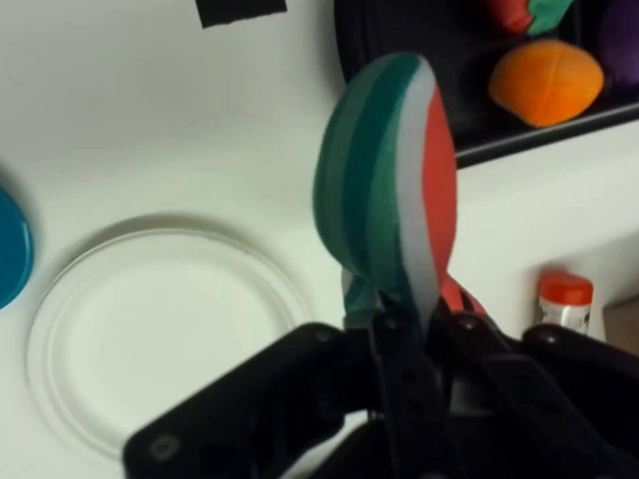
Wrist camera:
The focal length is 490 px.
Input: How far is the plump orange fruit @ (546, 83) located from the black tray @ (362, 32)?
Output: around 10.7 cm
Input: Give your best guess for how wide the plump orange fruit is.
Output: around 5.6 cm
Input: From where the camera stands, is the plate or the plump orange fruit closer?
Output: the plump orange fruit
